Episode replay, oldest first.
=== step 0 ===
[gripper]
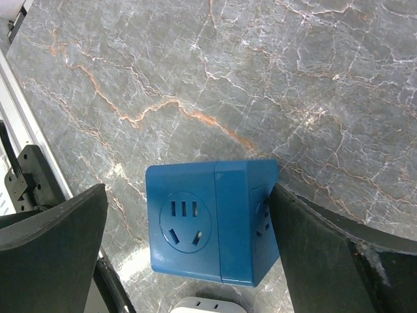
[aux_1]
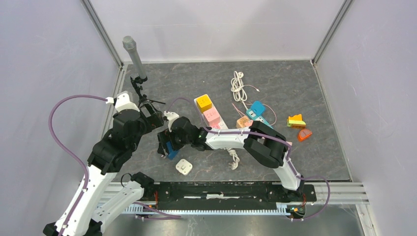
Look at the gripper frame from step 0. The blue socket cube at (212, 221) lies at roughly 135mm from the camera.
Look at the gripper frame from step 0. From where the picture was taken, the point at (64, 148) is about 275mm away.
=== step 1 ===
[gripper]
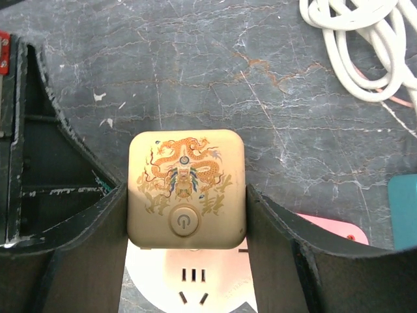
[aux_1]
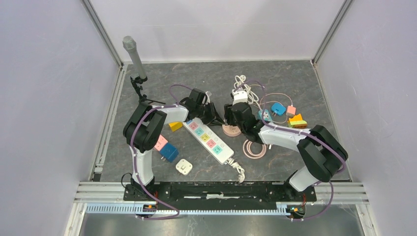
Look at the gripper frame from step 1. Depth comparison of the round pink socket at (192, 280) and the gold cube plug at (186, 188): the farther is the round pink socket.
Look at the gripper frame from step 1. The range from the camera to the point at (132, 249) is 187mm.
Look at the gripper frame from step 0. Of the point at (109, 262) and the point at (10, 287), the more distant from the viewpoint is the point at (109, 262).
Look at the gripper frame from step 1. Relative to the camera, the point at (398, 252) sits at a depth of 43mm.
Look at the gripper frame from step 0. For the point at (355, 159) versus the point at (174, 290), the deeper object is the point at (174, 290).
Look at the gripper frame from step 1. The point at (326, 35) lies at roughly 218mm from the camera.
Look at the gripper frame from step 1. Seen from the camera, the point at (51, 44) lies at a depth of 243mm.
